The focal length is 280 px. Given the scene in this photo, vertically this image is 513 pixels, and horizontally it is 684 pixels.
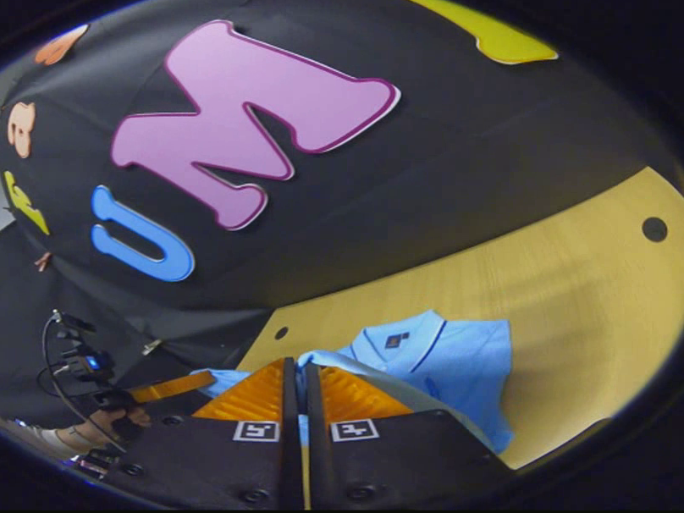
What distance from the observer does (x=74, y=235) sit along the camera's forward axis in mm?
457

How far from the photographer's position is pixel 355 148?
1.095 feet

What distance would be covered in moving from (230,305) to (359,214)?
52.5 cm

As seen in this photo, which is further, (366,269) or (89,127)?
(366,269)

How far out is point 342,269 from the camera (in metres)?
0.586

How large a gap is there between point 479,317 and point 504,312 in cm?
4.3

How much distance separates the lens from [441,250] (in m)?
0.514

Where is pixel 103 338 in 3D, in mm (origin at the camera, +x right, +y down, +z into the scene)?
(-898, 375, 695)

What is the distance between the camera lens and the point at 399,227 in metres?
0.468

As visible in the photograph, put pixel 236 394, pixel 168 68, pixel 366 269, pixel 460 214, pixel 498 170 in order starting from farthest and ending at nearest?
pixel 366 269
pixel 460 214
pixel 498 170
pixel 168 68
pixel 236 394

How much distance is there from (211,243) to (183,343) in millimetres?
535

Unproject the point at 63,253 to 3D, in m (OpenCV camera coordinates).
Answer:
(-0.871, -0.007, 0.511)

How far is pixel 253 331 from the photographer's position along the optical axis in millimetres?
872

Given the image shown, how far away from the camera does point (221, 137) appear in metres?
0.316

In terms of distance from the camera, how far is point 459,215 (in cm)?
42.9

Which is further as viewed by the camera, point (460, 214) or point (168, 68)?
point (460, 214)

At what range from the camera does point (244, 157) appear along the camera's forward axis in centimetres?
34.6

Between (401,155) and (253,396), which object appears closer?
(253,396)

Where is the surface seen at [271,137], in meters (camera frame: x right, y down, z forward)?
(-0.089, -0.181, 0.320)

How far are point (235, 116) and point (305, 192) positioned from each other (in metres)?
0.169

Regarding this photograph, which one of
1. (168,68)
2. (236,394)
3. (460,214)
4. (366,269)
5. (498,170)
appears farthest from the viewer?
(366,269)

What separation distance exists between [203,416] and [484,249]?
0.512 meters

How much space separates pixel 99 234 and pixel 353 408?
707 millimetres
